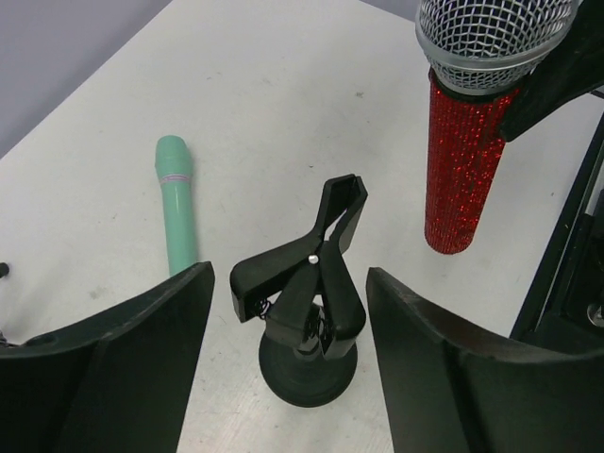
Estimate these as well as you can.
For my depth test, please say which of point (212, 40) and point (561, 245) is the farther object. Point (212, 40).
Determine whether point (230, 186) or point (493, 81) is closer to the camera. Point (493, 81).
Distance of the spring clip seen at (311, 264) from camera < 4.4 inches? No.
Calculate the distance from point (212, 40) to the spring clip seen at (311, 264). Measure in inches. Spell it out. Twenty-three inches.
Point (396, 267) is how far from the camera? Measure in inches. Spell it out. Eighteen inches.
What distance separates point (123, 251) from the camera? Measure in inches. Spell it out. Eighteen inches.
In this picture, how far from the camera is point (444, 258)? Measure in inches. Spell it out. Eighteen inches.
